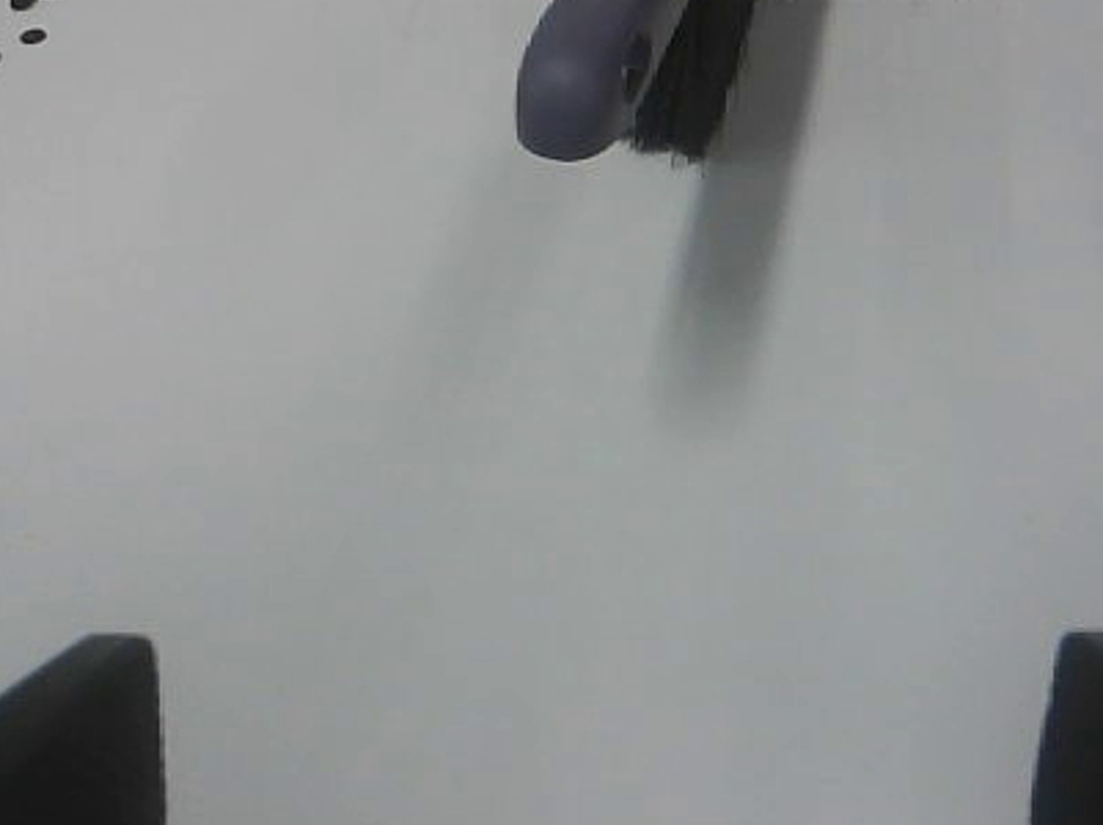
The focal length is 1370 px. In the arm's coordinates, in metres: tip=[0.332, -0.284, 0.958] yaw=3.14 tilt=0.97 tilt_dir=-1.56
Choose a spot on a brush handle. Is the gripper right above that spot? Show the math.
Brush handle: at (590, 61)
Where the gripper would land: below the image
Offset right in the image: about 0.001 m
Offset up in the image: about 0.204 m
Image right, in the arm's axes = (cos(yaw), sin(yaw)) = (cos(3.14), sin(3.14)) = (-1.000, 0.002)
Image up, in the arm's axes = (-sin(yaw), cos(yaw)) = (-0.002, -1.000)
Move = offset right * image right + offset up * image up = 0.001 * (-1.000, 0.002) + 0.204 * (-0.002, -1.000) = (-0.001, -0.204) m
Target = tip + move = (0.332, -0.284) + (-0.001, -0.204) = (0.331, -0.488) m
Distance to move = sqrt((-0.001)^2 + (-0.204)^2) = 0.204 m
Lined up (within 0.02 m)? 0.204 >= 0.02, so no
